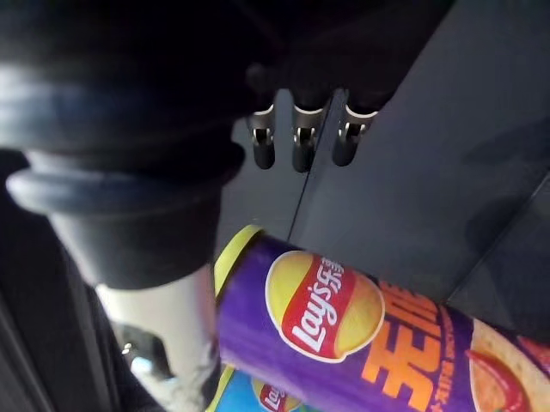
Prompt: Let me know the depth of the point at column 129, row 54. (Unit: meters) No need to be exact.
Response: approx. 0.04 m

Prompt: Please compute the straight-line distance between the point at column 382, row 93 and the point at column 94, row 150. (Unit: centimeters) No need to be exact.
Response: approx. 8 cm

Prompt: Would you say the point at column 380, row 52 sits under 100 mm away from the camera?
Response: yes

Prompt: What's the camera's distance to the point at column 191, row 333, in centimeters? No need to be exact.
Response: approx. 7 cm

